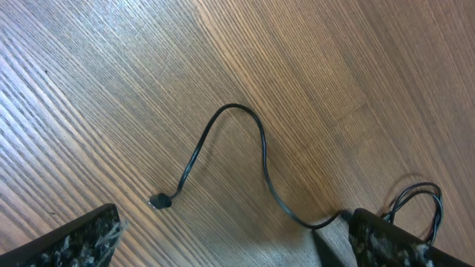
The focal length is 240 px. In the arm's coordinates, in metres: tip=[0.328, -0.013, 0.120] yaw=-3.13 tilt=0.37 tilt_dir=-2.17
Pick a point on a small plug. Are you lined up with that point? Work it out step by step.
Small plug: pixel (160, 200)
Where the gripper would land: (205, 148)
Offset right in the picture ~ -0.042 m
Offset up in the picture ~ -0.048 m
Picture right, in the arm's axes = (cos(yaw), sin(yaw)) = (cos(-3.13), sin(-3.13)) = (-1.000, -0.012)
Picture up, in the arm's axes = (-sin(yaw), cos(yaw)) = (0.012, -1.000)
Move = offset right * picture right + offset up * picture up = -0.042 * (-1.000, -0.012) + (-0.048) * (0.012, -1.000) = (0.041, 0.049) m
Target = tip + move = (0.328, -0.013) + (0.041, 0.049) = (0.369, 0.036) m
Length of the move = sqrt(0.041**2 + 0.049**2) = 0.064 m
Lined up (within 0.02 m)? 0.064 >= 0.02, so no
